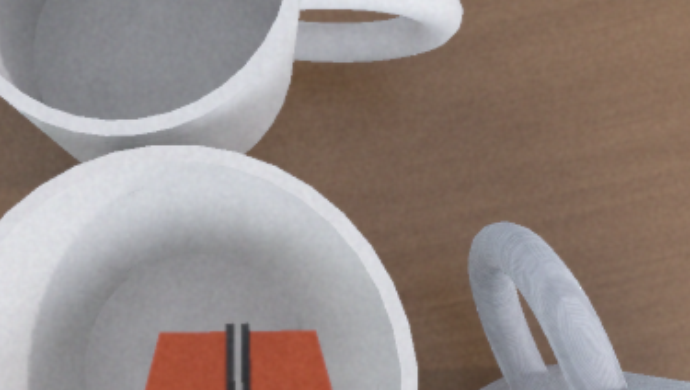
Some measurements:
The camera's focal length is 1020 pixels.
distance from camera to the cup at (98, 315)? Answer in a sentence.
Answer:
Measured from the camera, the cup at (98, 315) is 25.7 centimetres away.
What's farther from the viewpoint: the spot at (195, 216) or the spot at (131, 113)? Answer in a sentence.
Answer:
From the camera's viewpoint, the farther of the spot at (195, 216) and the spot at (131, 113) is the spot at (131, 113).
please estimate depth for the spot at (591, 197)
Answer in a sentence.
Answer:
The estimated depth of the spot at (591, 197) from the camera is 27.5 centimetres.
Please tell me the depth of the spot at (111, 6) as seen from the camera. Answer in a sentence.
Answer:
From the viewpoint of this photo, the spot at (111, 6) is 26.7 centimetres away.
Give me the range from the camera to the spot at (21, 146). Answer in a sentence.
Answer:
The z-distance from the camera to the spot at (21, 146) is 26.5 centimetres.
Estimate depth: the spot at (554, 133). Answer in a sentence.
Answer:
In this image, the depth of the spot at (554, 133) is roughly 27.7 centimetres.
